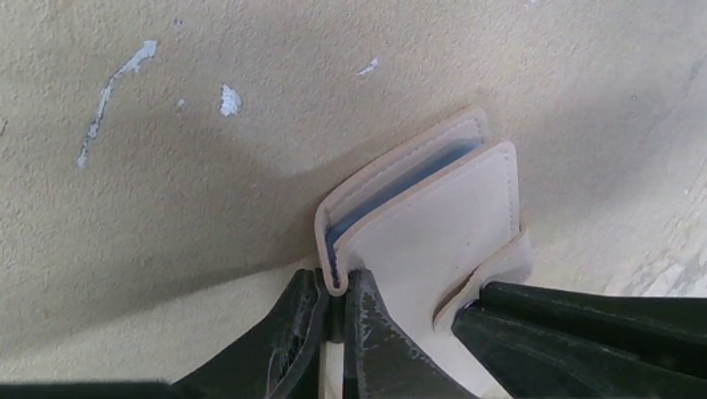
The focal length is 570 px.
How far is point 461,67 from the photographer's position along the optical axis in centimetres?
15.9

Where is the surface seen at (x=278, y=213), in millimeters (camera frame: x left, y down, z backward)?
(19, 4, -151)

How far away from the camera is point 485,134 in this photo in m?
0.17

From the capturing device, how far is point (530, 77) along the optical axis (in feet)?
0.57

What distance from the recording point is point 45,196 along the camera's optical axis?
0.392ft

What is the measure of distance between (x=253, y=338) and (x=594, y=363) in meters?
0.09

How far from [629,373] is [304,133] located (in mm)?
95

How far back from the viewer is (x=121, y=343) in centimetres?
14.4

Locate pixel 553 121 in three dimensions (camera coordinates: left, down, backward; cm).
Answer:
(-6.7, -2.6, -19.0)

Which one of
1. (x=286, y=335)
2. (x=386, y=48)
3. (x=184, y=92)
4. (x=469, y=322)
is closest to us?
(x=286, y=335)

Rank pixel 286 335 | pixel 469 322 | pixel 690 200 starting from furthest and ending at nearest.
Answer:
pixel 690 200 > pixel 469 322 > pixel 286 335

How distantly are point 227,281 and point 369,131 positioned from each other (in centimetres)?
5.5

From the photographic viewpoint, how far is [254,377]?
0.08 metres

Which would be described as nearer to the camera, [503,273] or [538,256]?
[503,273]

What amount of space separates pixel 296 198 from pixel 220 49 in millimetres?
45

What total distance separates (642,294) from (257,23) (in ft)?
0.80

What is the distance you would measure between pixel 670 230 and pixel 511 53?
0.511 feet

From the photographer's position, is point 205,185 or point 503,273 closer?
point 205,185

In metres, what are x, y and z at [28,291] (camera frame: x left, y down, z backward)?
(0.071, 0.020, -0.127)

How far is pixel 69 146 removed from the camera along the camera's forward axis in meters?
0.12

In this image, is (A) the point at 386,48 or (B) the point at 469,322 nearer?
(A) the point at 386,48

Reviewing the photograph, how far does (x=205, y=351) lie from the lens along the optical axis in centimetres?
15.9

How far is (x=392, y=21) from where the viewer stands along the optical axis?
0.465ft
